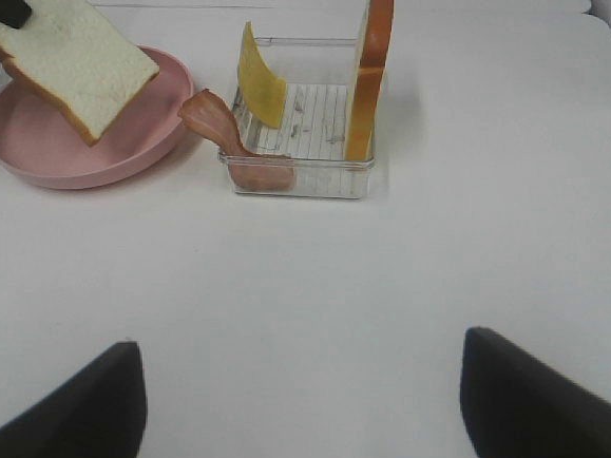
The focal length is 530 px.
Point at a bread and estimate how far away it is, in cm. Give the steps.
Position in the image: (377, 21)
Opposite edges: (354, 77), (380, 82)
Apparent size = √((380 − 354)² + (82 − 77)²) = 26 px
Actual size ≈ 2.1 cm
Distance = focal length × actual size ÷ apparent size = 530 × 2.1 ÷ 26 = 42.8 cm
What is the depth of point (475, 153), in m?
0.502
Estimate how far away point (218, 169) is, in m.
0.502
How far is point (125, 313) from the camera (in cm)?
40.3
